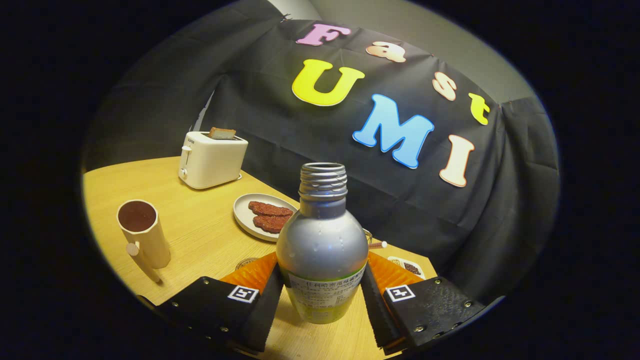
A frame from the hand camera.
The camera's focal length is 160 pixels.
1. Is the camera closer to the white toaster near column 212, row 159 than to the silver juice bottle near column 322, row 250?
Nope
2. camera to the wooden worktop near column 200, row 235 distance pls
~0.234 m
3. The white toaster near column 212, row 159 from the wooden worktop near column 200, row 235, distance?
~0.251 m
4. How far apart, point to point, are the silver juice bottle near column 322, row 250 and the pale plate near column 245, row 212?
~0.351 m
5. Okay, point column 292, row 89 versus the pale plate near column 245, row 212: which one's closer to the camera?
The pale plate near column 245, row 212
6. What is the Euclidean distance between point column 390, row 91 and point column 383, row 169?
~0.441 m
